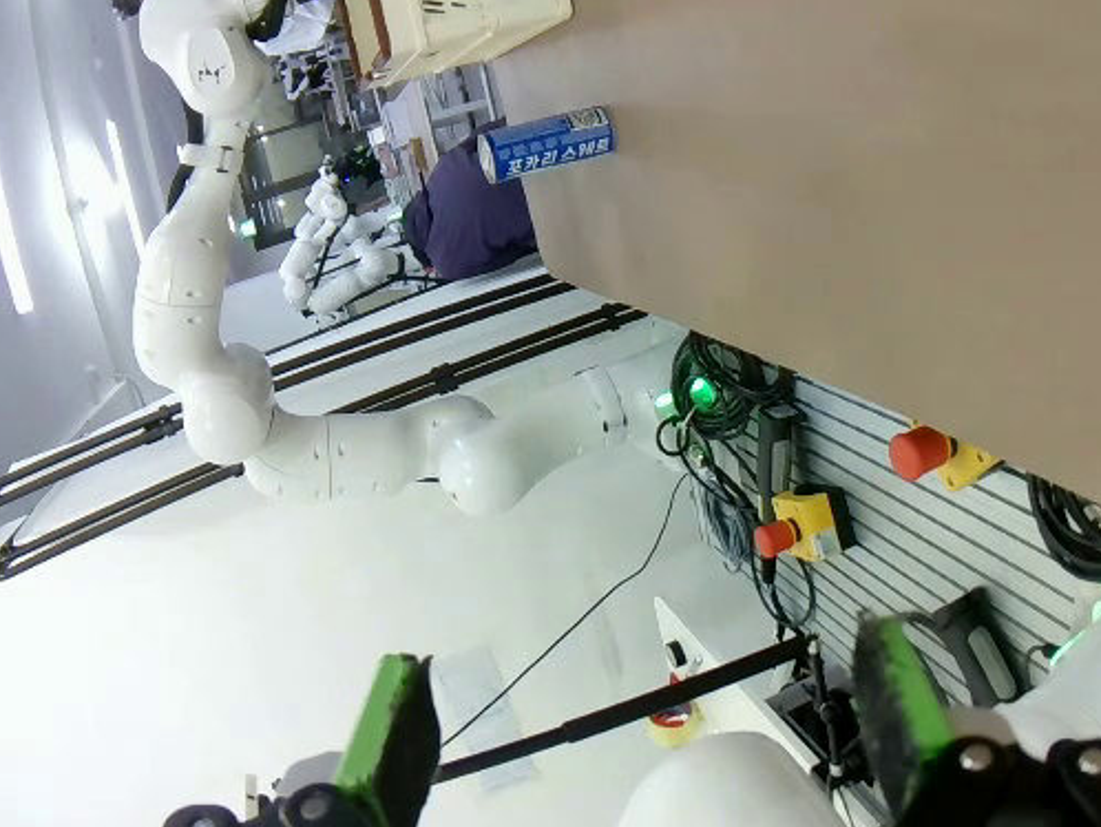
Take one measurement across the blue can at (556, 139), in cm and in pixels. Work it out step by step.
True span: about 14.0 cm
Edge pixels: (479, 160), (612, 125)
Span in pixels = sqrt((612 - 479)^2 + (160 - 125)^2) = 138 px
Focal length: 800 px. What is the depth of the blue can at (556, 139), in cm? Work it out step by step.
Distance from the camera = focal length * true span / span in pixels = 800 * 14.0 / 138 = 81.2 cm
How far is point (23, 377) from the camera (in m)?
2.579
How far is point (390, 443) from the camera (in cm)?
103.5
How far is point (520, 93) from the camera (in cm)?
101.9
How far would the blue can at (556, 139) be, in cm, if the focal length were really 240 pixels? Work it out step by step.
Distance from the camera = focal length * true span / span in pixels = 240 * 14.0 / 138 = 24.3 cm
